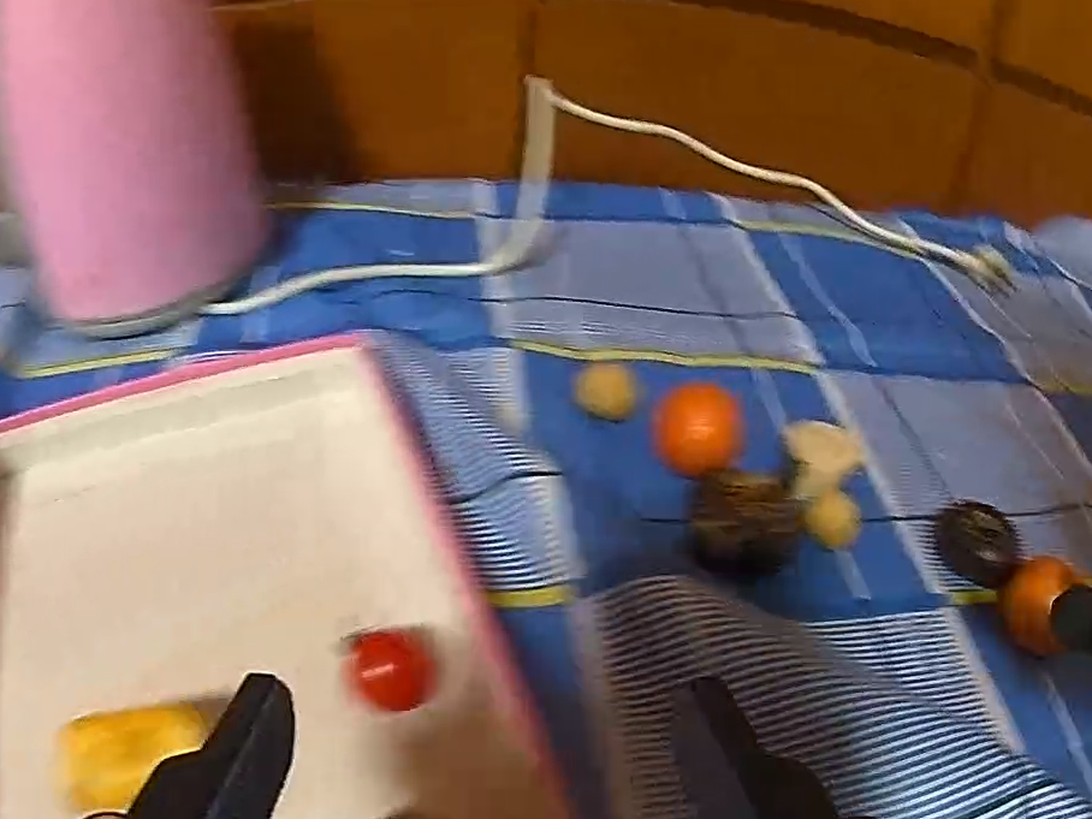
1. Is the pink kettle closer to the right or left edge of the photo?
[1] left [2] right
1
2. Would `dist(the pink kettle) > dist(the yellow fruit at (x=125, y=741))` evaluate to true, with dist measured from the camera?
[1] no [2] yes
2
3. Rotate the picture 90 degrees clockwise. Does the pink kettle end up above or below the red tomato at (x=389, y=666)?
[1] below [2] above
2
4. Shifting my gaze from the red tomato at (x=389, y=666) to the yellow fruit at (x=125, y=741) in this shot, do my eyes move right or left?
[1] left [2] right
1
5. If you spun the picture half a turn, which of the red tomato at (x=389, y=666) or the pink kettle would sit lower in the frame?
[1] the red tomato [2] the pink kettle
2
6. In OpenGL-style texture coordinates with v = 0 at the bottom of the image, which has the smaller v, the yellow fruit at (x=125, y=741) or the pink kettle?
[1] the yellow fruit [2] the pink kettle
1
